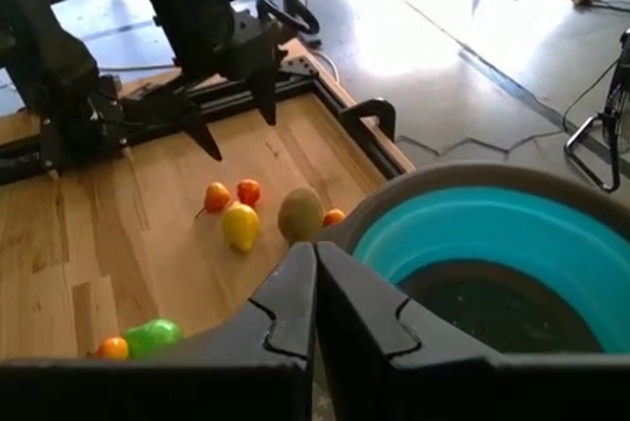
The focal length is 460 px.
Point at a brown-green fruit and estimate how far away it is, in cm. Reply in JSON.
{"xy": [302, 207], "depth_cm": 52.4}
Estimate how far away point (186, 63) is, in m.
0.41
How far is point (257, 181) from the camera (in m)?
0.62
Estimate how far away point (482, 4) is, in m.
2.78
